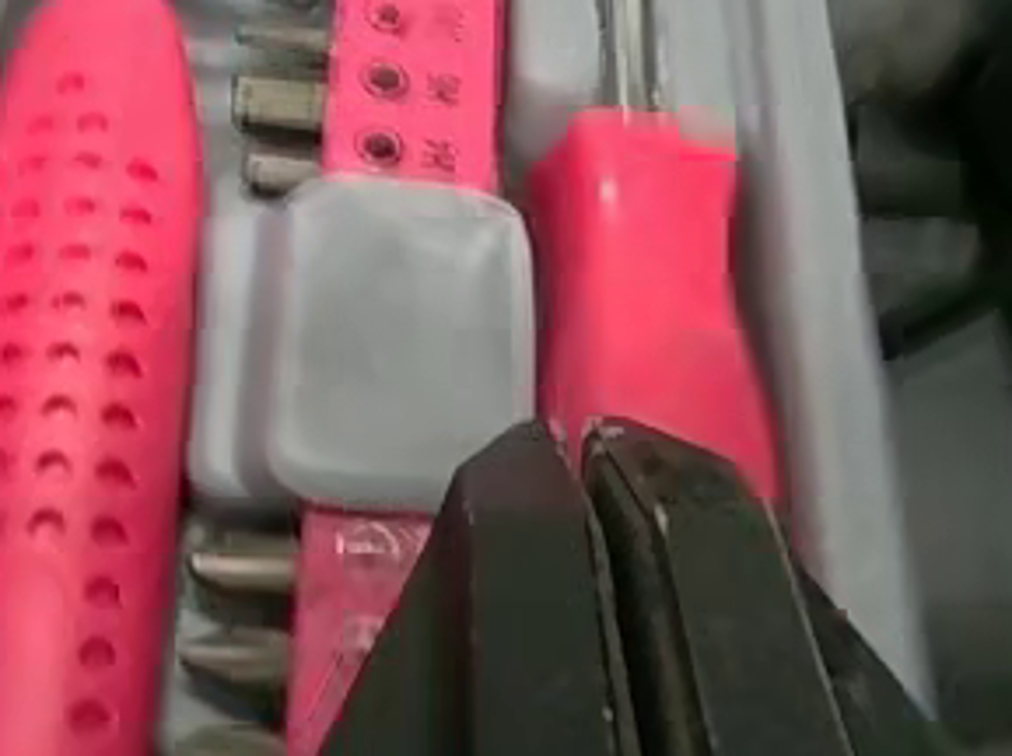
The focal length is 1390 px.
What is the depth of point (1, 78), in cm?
11.9
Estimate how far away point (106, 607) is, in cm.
9.7
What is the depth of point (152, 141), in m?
0.11
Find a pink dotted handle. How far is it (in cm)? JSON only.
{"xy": [646, 344], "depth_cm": 11.1}
